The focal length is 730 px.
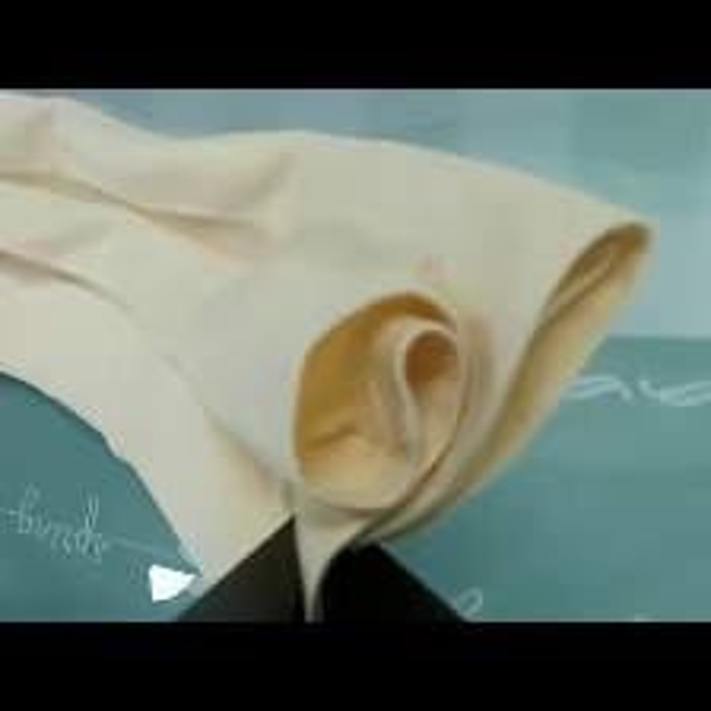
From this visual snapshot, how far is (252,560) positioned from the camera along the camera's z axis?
0.159 meters

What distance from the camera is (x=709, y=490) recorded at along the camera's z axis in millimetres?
250

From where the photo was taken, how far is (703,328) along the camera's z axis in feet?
0.812

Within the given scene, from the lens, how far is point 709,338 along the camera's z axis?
246 mm

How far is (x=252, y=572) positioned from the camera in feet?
0.497

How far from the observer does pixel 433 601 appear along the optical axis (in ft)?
0.457
